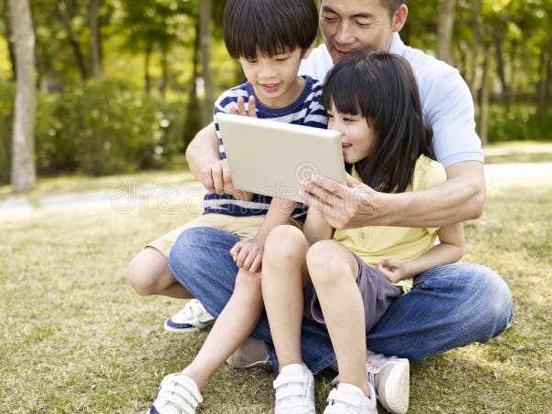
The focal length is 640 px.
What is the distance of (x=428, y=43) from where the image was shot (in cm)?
1806

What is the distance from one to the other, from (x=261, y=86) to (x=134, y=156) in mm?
8083

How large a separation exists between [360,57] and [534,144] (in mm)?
14303

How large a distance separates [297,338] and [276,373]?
35 centimetres

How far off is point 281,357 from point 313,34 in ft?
3.73

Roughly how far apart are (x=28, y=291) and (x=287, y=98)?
6.29 feet

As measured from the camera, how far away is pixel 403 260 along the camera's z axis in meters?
2.35

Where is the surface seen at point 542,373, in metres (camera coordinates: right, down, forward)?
(0.97, 0.60, 2.39)

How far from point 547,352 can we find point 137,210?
4158 millimetres

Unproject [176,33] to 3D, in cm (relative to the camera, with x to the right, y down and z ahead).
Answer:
(-248, -435, 1583)

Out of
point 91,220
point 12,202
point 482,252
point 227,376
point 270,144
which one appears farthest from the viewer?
point 12,202

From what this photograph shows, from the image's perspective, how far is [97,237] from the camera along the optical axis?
473cm

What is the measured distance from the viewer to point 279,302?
209 centimetres

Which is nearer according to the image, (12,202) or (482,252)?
(482,252)

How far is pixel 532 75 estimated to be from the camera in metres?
24.9

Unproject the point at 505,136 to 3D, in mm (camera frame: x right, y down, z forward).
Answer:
(6076, -1868, 17187)

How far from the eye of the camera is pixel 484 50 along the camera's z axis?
1857cm

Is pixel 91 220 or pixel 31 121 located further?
pixel 31 121

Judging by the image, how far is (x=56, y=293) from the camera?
134 inches

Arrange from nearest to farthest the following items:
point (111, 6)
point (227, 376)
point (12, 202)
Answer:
point (227, 376) → point (12, 202) → point (111, 6)

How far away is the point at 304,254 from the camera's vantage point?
6.82 ft

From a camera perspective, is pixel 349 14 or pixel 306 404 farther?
pixel 349 14

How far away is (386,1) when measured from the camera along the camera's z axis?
2.51 meters
